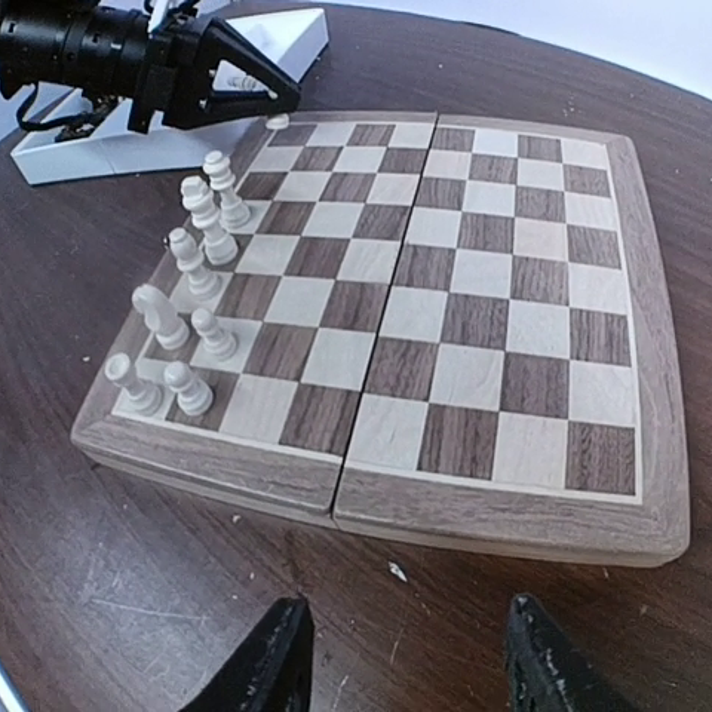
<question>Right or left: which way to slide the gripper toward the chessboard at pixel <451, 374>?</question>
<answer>right</answer>
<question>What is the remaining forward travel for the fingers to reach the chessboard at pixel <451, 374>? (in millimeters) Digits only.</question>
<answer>133</answer>
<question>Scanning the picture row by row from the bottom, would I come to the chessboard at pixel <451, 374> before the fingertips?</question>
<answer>no</answer>
